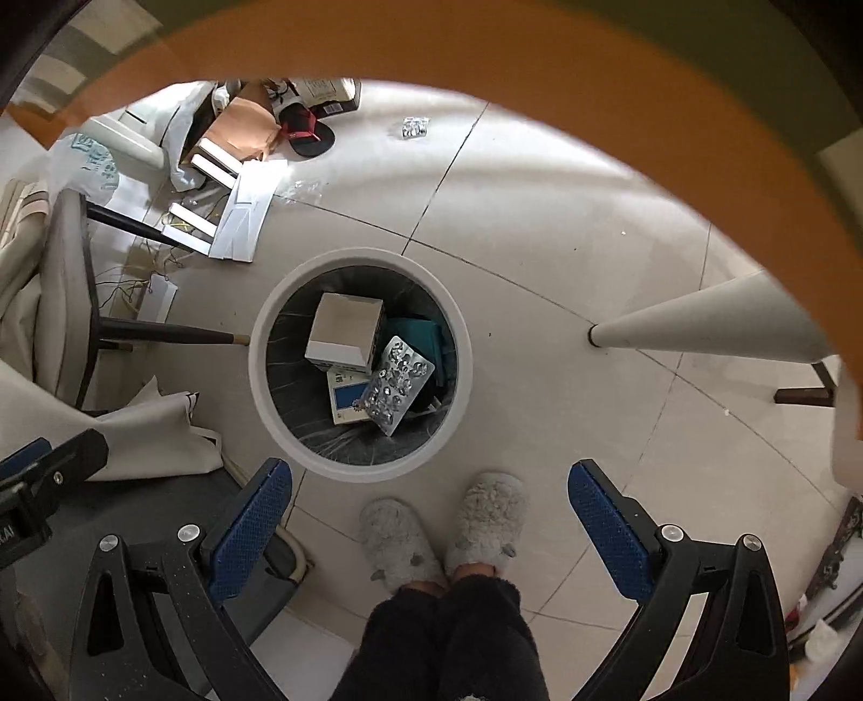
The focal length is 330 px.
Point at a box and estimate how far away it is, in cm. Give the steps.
Pixel: (346, 324)
Edges: (336, 368), (351, 296)
Span in the image = sqrt((351 - 336)^2 + (368 - 296)^2) = 74 px
Physical span: about 8.8 cm
Depth = focal length * physical span / span in the image = 330 * 8.8 / 74 = 39.2 cm
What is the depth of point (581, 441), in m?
0.554
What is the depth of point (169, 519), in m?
0.407
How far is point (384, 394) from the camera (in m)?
0.405
